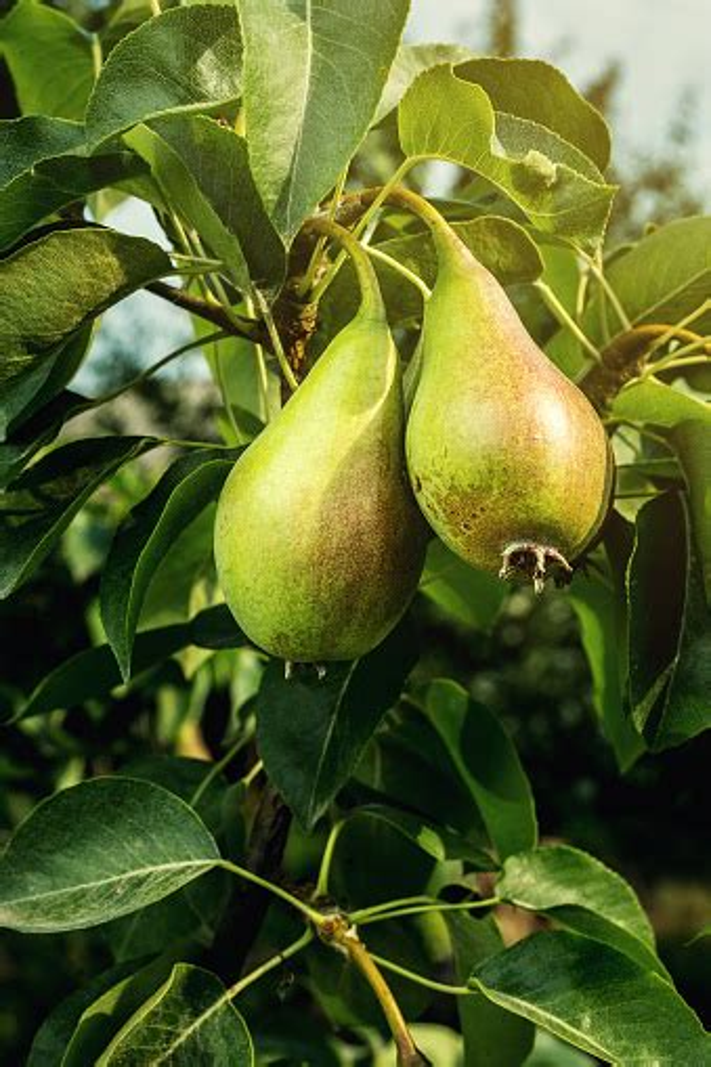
The camera is separated from pixel column 324, row 690 by 569 mm.
The distance of the leaf at pixel column 154, row 541 from the pear at pixel column 328, row 506 is about 72 mm.
The twig at pixel column 210, row 313 appears at a camera distance of 549 mm.
The camera is separated from the pear at pixel column 328, row 506 by 455 mm.
The distance of the twig at pixel column 210, row 313 from pixel column 149, row 803 is about 134 mm.
Of pixel column 349, row 491 and pixel column 508, row 76, nearest the camera position is pixel column 349, row 491.
